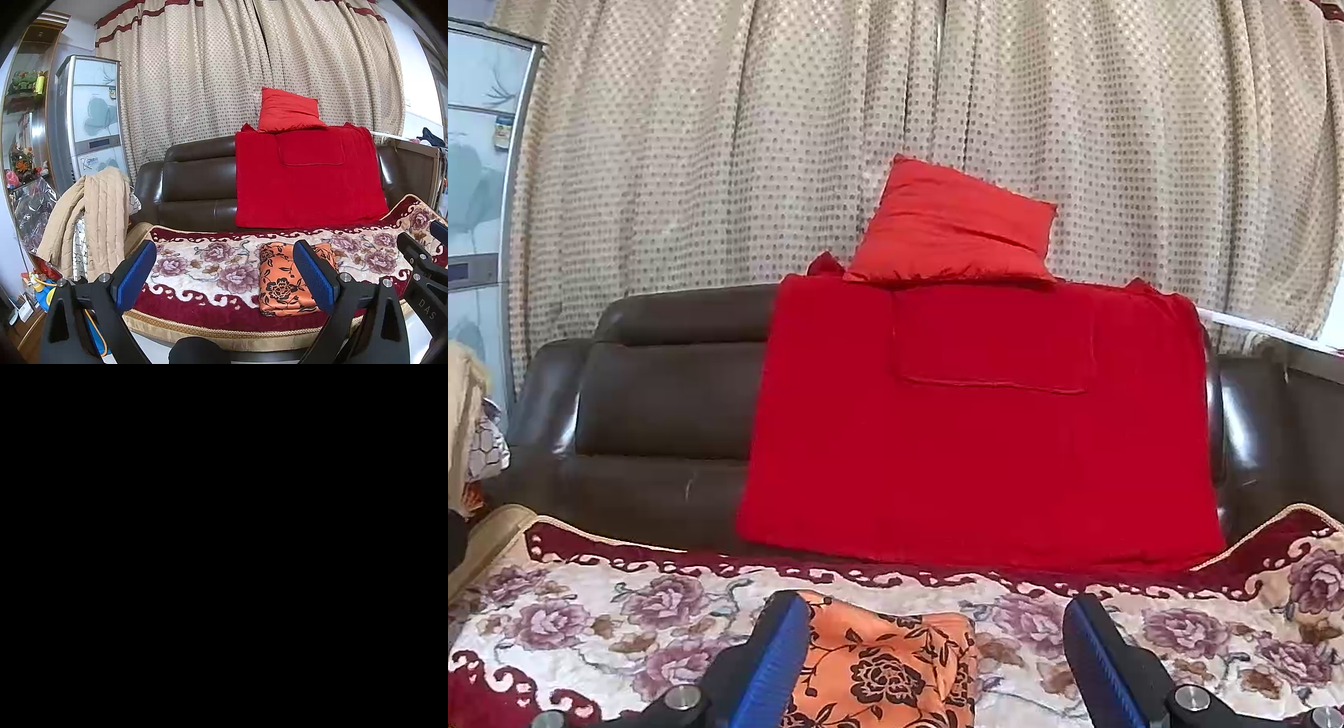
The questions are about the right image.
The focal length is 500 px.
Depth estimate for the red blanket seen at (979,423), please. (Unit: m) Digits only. 0.877
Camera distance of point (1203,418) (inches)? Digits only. 33.9
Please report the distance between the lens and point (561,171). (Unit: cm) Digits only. 109.8
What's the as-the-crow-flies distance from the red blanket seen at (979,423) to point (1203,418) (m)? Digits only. 0.468
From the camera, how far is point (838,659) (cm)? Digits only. 38.4
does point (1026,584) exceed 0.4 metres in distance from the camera yep
